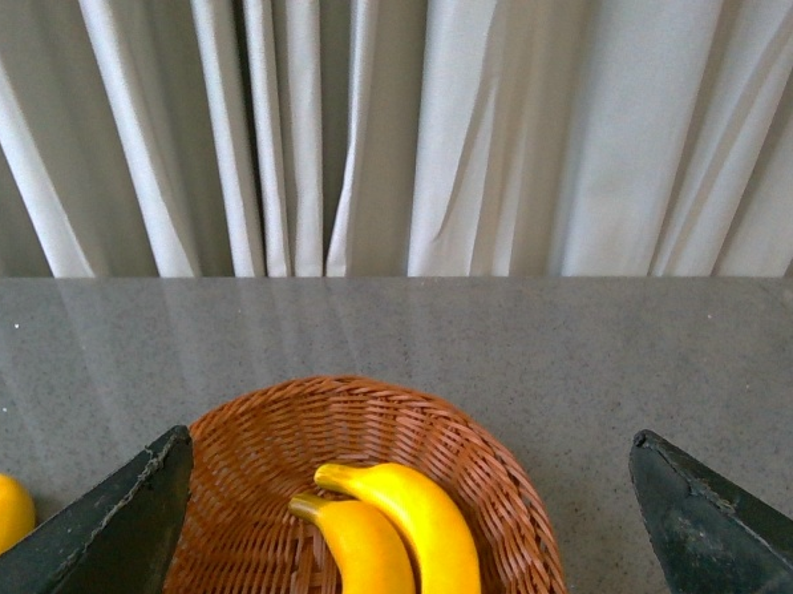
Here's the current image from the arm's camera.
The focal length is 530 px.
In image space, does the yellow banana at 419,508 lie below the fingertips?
yes
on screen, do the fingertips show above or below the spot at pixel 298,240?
below
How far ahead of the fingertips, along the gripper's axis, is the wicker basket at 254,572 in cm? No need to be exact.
13 cm
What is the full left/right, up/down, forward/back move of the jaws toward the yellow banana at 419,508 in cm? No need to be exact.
2 cm to the right / 18 cm down / 14 cm forward
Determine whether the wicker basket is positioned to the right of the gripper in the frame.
no
